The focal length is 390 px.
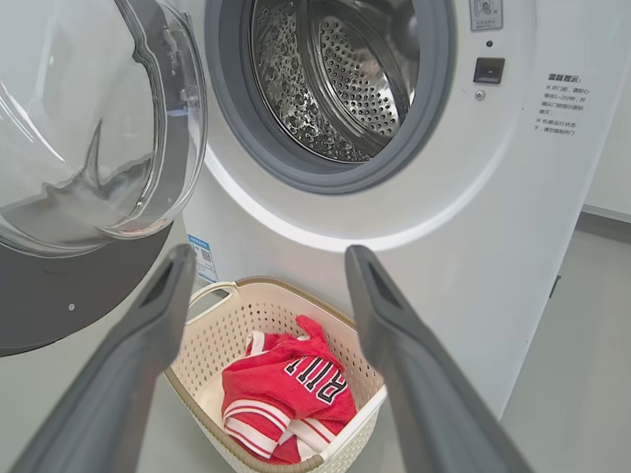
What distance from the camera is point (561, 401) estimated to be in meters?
0.610

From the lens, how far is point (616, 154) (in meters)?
0.889

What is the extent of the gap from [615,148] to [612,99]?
69.3 centimetres

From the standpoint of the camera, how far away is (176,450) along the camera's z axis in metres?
0.527

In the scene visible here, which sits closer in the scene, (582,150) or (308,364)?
(582,150)

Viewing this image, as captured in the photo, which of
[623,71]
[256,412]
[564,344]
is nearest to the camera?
[623,71]

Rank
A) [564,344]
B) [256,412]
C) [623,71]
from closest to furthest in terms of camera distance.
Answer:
[623,71] → [256,412] → [564,344]

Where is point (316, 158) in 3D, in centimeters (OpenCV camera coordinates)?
(-0.1, -10.8, 53.8)

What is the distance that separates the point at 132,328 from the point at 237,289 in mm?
547

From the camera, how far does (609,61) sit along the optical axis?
1.013 ft

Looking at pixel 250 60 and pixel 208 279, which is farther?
pixel 208 279

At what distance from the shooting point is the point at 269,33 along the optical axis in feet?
1.693

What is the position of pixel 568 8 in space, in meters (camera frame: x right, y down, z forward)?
(0.181, -0.165, 0.306)

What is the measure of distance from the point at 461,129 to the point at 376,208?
0.133 m

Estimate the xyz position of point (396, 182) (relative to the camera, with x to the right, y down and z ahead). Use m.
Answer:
(0.090, -0.062, 0.465)

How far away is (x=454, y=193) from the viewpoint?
0.429 metres

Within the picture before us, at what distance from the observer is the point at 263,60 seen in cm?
53.5

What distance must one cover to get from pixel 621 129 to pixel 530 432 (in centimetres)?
64.8

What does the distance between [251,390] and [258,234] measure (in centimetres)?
23.4

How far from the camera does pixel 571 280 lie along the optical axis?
0.858 m

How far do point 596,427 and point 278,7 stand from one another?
71.5 centimetres

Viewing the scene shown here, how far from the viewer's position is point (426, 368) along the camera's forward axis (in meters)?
0.074

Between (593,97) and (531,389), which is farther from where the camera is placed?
(531,389)
